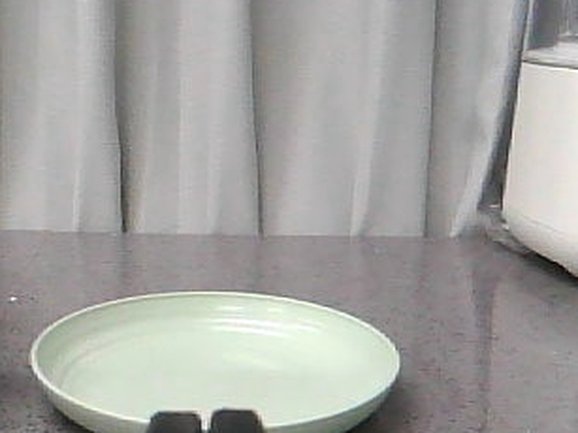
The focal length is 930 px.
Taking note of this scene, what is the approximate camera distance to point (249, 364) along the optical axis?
540 millimetres

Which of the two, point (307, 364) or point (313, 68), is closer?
point (307, 364)

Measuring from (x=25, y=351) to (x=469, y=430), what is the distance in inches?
10.67

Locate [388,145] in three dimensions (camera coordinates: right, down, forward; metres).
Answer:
(0.092, -0.065, 0.874)

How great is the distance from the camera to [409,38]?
2.792 ft

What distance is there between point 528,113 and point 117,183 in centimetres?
36.8

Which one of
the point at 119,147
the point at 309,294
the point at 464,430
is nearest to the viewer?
the point at 464,430

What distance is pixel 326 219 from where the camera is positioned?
89.5 cm

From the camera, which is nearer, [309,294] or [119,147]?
[309,294]

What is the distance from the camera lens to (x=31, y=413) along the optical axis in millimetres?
485

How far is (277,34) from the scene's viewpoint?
2.801 feet

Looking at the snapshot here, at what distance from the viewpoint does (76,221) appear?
0.871m

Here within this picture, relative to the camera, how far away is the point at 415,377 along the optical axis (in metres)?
0.557

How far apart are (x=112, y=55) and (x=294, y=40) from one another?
6.56 inches

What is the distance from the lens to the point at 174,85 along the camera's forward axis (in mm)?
860

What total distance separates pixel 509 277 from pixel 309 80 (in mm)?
256

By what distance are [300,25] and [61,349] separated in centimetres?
44.1

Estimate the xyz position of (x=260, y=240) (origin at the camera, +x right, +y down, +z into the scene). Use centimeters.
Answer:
(-2.6, 2.2, 86.6)

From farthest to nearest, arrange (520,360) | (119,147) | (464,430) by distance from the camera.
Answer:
(119,147), (520,360), (464,430)

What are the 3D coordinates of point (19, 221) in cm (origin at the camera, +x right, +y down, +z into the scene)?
(-25.7, 0.4, 87.7)

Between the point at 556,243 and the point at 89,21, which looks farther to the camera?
the point at 89,21

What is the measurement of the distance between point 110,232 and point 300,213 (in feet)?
0.598

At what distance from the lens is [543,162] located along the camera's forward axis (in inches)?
29.84
